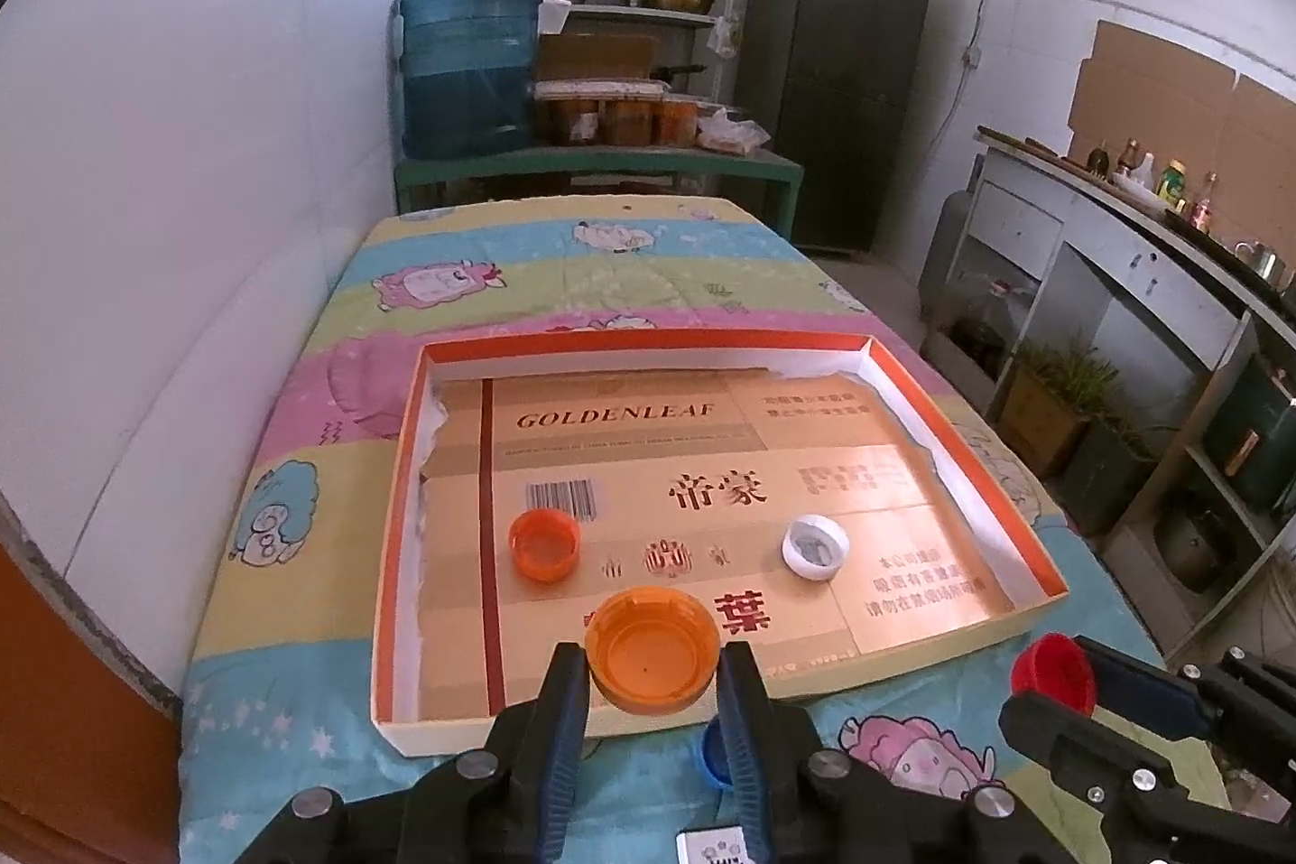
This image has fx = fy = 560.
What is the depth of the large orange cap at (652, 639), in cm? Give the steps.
Actual size ≈ 3.0 cm
Endpoints: (652, 587), (652, 714)
Size in pixels = 714 − 587 = 127 px
Distance from the camera = focal length × actual size ÷ size in pixels = 560 × 3.0 ÷ 127 = 13.2 cm
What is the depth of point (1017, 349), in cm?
116.3
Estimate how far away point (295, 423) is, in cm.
28.9
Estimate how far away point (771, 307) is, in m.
0.449
